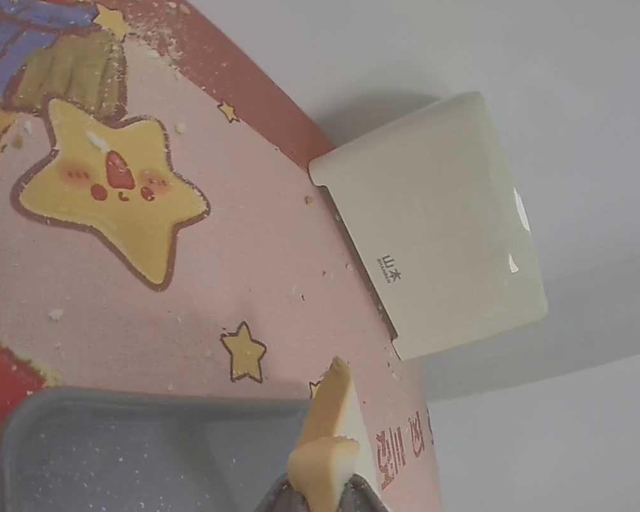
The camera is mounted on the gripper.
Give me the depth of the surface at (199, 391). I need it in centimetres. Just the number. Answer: 13
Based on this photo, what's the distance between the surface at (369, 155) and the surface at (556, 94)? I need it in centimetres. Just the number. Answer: 26
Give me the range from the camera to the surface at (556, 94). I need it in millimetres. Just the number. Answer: 322
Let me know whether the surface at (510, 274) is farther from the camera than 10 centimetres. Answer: yep
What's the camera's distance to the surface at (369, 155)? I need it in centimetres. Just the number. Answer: 27
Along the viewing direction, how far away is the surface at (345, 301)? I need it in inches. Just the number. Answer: 11
